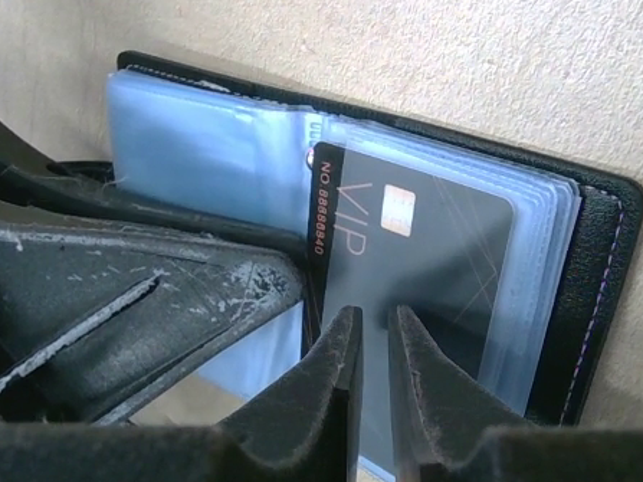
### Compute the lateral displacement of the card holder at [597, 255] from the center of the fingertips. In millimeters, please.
45 millimeters to the right.

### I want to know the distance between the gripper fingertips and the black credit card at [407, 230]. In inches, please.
0.9 inches.

